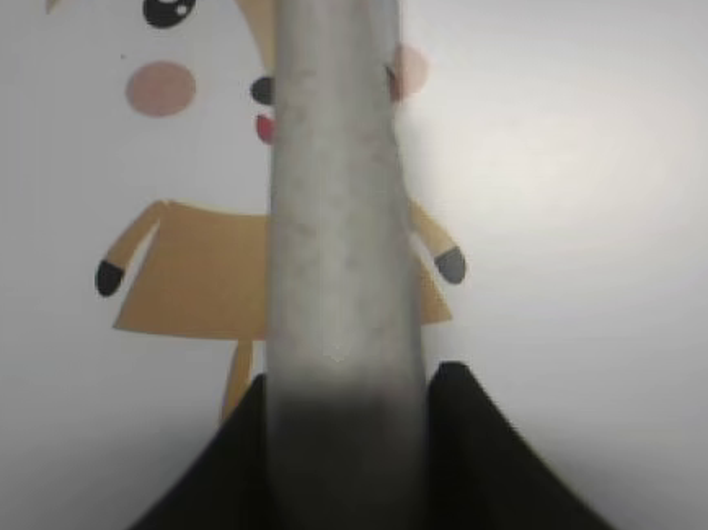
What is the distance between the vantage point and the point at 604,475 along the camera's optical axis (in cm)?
12.9

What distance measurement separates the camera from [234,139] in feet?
0.48

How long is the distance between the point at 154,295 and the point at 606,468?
0.08 metres

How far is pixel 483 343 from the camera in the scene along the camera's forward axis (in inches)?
5.31

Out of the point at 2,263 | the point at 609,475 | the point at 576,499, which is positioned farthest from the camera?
the point at 2,263

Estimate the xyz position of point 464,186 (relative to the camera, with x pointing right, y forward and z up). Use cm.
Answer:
(1.9, 13.8, 1.4)

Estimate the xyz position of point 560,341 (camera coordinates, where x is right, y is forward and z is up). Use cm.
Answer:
(3.4, 13.3, -1.3)

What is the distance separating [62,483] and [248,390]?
0.06 meters

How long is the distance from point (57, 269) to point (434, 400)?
3.17 inches

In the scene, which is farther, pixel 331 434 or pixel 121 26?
pixel 121 26

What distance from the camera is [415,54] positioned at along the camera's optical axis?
142 millimetres

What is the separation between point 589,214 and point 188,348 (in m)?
0.07

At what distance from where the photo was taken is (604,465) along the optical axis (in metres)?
0.13

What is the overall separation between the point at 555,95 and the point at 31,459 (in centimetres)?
11.4

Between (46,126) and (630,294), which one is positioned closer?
(630,294)

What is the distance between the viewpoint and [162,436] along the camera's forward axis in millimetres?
144

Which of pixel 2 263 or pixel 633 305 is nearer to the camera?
pixel 633 305

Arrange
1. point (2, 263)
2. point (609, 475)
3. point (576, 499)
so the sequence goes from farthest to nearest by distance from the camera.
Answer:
point (2, 263) > point (609, 475) > point (576, 499)

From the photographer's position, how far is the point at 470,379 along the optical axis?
0.378 ft

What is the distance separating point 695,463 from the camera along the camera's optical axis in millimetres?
127

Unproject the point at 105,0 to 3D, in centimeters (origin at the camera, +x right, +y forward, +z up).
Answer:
(-4.7, 15.4, 5.0)

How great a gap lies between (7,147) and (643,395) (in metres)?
0.12

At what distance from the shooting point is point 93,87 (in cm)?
15.3
